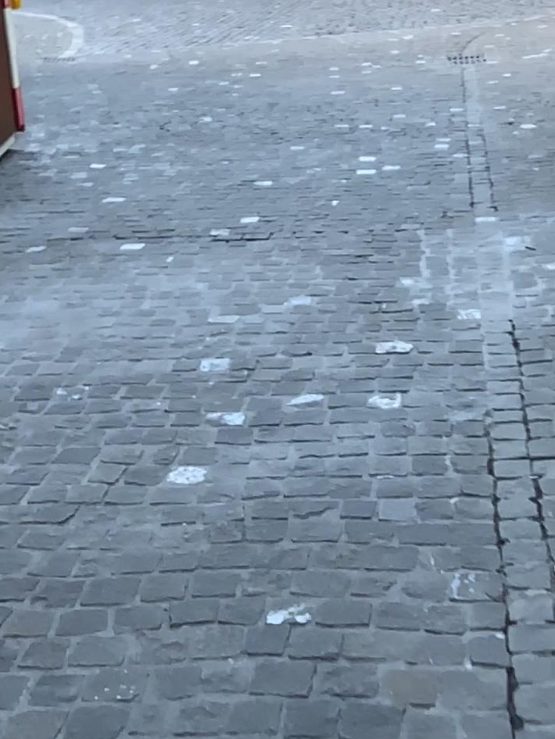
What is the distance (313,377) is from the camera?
371 cm

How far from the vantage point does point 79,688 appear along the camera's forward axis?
2.31m

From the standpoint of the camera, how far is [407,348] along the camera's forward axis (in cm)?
388

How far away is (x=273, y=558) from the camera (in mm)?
2711

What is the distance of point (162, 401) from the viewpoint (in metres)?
3.60

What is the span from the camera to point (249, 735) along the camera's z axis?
216 cm

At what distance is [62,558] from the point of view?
276 centimetres

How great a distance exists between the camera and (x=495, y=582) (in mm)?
2549

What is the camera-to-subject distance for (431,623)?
2.43 m
